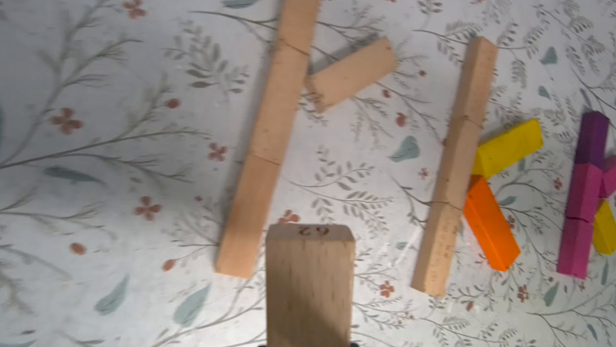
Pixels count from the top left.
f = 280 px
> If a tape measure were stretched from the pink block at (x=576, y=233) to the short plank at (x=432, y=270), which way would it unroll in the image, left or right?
Left.
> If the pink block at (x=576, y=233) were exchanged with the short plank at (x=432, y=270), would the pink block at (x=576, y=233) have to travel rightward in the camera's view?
No.
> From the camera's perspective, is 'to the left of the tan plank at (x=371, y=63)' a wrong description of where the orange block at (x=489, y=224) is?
Yes.
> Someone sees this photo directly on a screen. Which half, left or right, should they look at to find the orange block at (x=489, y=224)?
Right.
